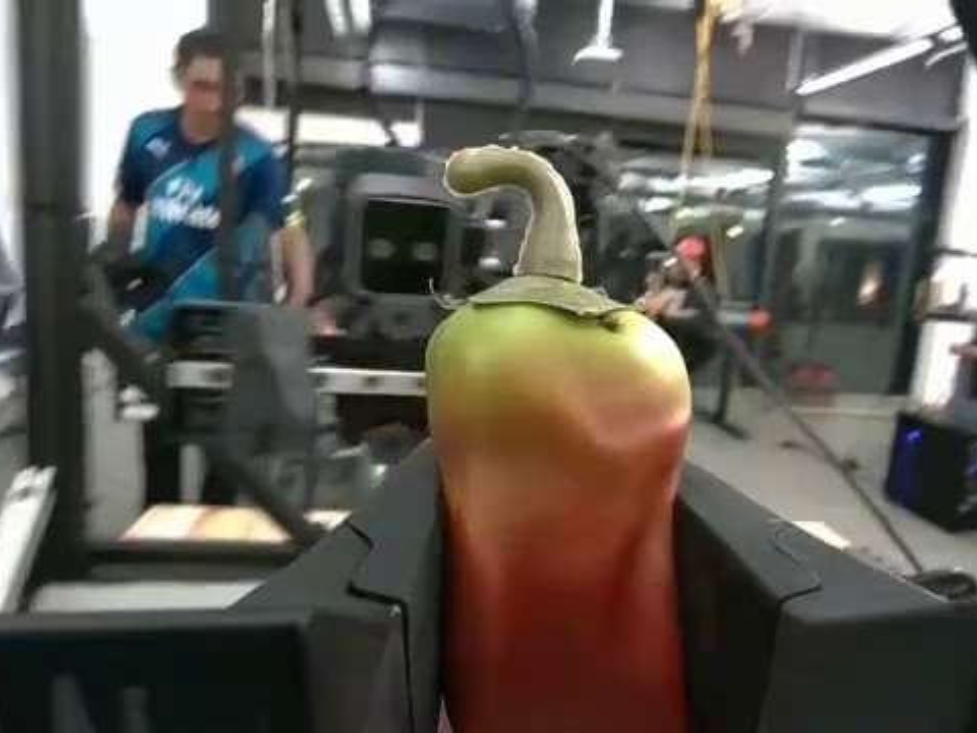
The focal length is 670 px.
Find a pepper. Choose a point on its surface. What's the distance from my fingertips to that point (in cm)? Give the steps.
Where the fingertips would meet: pixel (559, 473), depth ≈ 10.9 cm
Pepper: pixel (560, 404), depth ≈ 7.8 cm
Forward = object depth − fingertip depth = 7.8 − 10.9 = -3.1 cm
Right of the fingertips ≈ -0.3 cm
Down from the fingertips ≈ -1.3 cm
Distance = √(forward² + right² + down²) = √((-3.1)² + (-0.3)² + (-1.3)²) = 3.4 cm
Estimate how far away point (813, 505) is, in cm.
311.3
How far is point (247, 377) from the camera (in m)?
0.25
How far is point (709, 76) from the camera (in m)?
4.22
